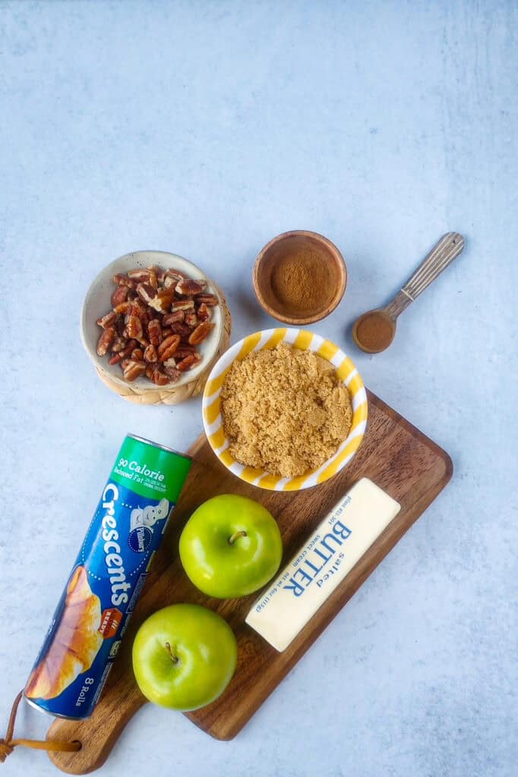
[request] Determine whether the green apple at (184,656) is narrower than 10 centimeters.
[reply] Yes.
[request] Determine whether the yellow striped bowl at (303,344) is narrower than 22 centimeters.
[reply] Yes.
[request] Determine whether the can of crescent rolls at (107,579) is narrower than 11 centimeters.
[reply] Yes.
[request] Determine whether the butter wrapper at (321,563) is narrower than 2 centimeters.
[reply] No.
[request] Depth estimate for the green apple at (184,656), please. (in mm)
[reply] Maybe 524 millimeters.
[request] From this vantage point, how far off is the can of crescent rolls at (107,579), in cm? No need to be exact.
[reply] Close to 55 centimeters.
